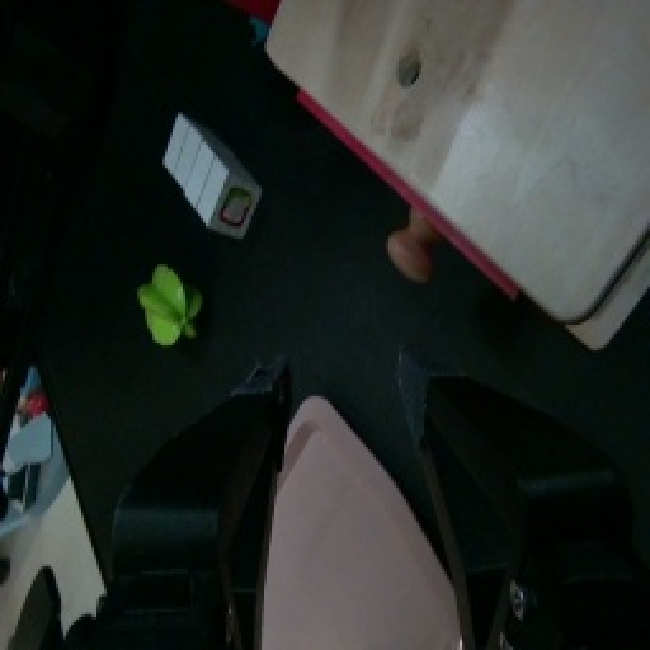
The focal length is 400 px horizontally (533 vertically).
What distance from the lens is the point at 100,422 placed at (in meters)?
0.500

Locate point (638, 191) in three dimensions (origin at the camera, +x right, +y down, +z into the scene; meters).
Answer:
(0.073, -0.024, 0.092)

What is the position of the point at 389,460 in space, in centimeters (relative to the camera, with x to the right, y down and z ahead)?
(4.1, 6.3, 24.7)

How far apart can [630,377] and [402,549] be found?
13.6cm

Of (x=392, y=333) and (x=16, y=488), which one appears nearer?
(x=392, y=333)

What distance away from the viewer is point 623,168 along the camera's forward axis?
0.309 ft

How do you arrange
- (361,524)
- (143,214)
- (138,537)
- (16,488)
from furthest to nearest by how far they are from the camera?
(16,488), (143,214), (361,524), (138,537)

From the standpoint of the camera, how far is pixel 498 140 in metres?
0.112

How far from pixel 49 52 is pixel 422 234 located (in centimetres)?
54.2

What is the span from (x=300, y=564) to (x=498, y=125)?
0.813ft

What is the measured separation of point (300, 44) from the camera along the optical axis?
0.539 ft

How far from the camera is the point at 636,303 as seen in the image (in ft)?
0.564

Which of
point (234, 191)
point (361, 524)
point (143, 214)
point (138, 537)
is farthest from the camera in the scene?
point (143, 214)

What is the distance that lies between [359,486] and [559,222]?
187 mm

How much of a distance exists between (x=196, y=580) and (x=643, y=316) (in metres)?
0.198

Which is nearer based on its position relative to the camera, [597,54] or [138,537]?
[138,537]

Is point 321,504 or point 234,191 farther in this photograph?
point 234,191

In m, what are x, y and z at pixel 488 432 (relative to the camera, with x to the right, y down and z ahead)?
(0.035, 0.017, 0.086)

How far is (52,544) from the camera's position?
148.9cm

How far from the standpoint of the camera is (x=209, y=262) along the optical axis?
38.2cm

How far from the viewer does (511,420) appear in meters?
0.090

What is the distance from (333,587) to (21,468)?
61.73 inches

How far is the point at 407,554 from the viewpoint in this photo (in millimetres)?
233
